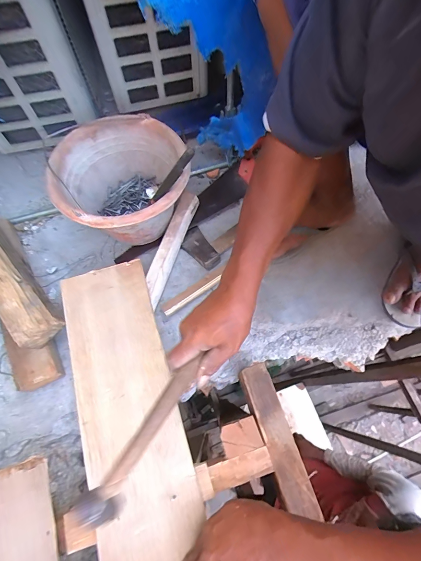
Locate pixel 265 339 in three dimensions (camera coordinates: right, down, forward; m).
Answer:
(0.110, 0.119, 0.571)

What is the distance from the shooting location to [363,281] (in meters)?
0.595

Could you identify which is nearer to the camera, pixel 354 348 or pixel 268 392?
pixel 268 392

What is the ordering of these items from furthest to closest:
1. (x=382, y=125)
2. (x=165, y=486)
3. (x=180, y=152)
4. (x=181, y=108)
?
(x=181, y=108) → (x=180, y=152) → (x=165, y=486) → (x=382, y=125)

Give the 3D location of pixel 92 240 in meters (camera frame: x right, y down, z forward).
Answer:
(-0.263, -0.088, 0.634)

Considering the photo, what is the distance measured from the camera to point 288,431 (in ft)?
1.552

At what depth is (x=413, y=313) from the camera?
1.826 ft

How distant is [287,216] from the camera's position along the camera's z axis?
375 millimetres

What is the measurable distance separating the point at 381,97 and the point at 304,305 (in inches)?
15.90

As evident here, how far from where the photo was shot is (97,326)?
0.498 meters

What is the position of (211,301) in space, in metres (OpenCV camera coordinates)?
(0.001, 0.028, 0.374)

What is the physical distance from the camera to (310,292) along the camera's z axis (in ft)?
1.923

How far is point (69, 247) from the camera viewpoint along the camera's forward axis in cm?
63.3

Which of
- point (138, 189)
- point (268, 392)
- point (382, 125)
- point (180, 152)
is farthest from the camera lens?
point (138, 189)

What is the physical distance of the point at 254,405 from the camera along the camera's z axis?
0.486 m

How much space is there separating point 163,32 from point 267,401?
761 millimetres

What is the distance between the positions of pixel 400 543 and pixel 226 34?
26.32 inches

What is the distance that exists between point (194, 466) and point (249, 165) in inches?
23.63

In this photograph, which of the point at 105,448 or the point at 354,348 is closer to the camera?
the point at 105,448

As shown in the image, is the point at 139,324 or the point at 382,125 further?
the point at 139,324

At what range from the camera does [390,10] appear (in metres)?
0.181

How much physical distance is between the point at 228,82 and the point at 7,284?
1.745 ft

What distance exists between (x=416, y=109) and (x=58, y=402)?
24.49 inches
